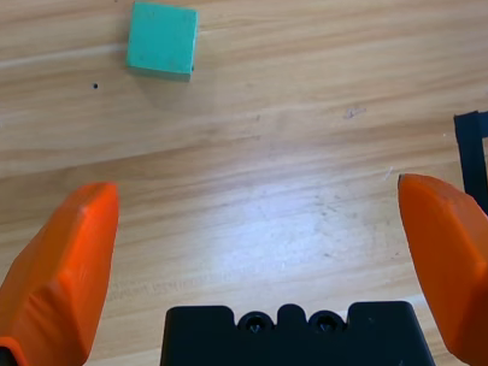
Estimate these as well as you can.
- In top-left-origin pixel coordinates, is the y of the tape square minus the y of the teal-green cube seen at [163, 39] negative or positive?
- Positive
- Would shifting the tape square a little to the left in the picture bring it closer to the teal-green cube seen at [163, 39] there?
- Yes
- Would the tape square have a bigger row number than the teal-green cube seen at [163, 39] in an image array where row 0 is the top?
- Yes
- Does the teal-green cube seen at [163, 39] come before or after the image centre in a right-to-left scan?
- After
